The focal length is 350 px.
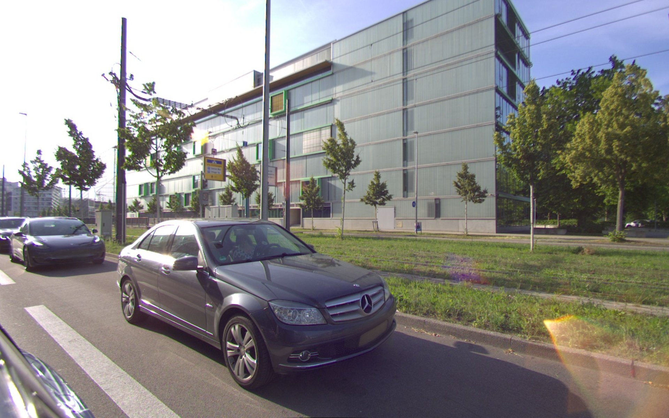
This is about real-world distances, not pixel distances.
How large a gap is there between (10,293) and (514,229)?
4306cm

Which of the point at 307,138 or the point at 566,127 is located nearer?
the point at 566,127

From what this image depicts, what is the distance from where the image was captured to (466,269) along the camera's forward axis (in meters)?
9.31

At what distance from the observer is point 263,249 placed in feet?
16.3

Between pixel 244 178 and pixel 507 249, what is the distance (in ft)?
62.6

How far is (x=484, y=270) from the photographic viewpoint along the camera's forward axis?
30.7 feet

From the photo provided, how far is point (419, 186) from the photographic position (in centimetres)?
4044

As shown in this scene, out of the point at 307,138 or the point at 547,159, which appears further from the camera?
the point at 307,138

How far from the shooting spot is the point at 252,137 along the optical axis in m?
62.3

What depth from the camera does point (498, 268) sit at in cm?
939

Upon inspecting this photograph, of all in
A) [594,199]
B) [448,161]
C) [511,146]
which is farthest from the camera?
[448,161]

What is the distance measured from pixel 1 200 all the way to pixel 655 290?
71.8 m

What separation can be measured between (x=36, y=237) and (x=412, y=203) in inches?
1418

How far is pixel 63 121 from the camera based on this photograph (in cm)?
1923

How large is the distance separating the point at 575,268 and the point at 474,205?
28.0m

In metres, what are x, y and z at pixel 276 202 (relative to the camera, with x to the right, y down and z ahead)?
(-8.67, -0.84, 57.31)

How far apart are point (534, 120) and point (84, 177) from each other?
21.7 m

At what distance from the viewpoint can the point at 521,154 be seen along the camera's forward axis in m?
13.4

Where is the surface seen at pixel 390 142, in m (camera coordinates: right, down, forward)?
(7.61, -7.94, 43.26)

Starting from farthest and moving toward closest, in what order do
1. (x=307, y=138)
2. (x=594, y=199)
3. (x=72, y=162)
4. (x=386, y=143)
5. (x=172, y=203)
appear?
(x=172, y=203) → (x=307, y=138) → (x=386, y=143) → (x=594, y=199) → (x=72, y=162)

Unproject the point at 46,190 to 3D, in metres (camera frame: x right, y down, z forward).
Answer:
(-22.76, -1.34, 27.94)

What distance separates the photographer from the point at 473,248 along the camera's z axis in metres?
15.6

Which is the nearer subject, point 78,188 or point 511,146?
point 511,146
